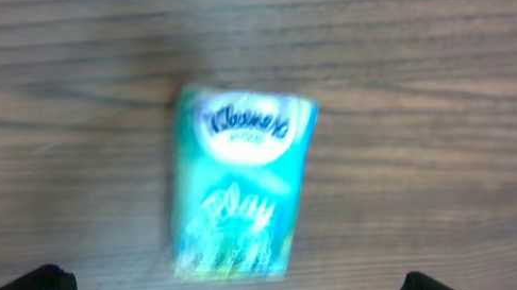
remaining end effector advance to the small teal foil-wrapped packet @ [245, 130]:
0.04 m
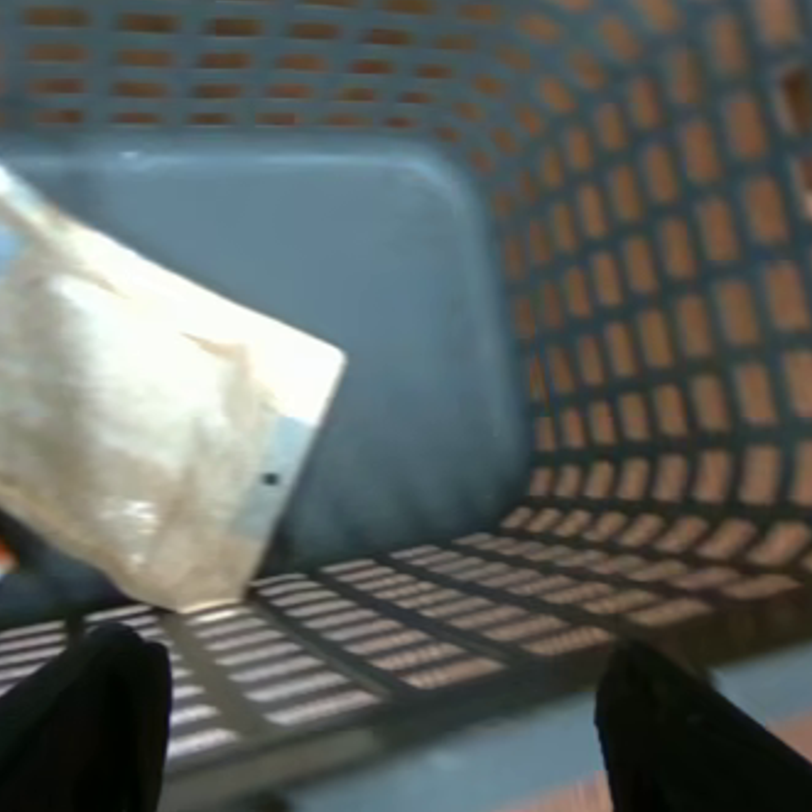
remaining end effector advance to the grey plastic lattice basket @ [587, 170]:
0.32 m
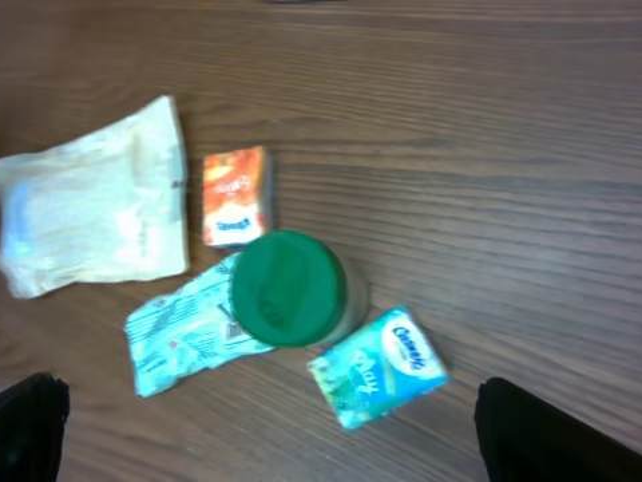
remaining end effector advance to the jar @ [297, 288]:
0.14 m
